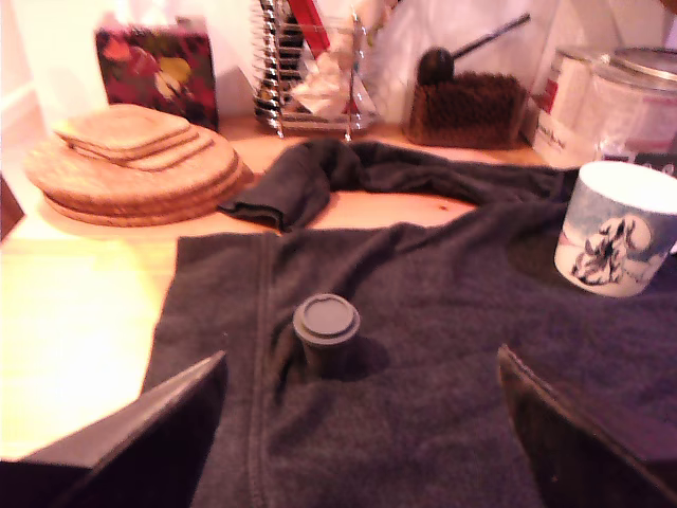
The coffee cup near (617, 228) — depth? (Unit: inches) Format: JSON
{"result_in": 13.5}

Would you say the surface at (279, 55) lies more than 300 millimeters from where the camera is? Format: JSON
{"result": true}

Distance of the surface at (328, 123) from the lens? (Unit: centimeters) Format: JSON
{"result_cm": 60.0}

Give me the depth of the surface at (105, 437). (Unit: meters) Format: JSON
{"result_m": 0.071}

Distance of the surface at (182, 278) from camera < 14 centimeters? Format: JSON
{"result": false}

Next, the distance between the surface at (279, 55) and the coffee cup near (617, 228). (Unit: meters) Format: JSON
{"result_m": 0.420}

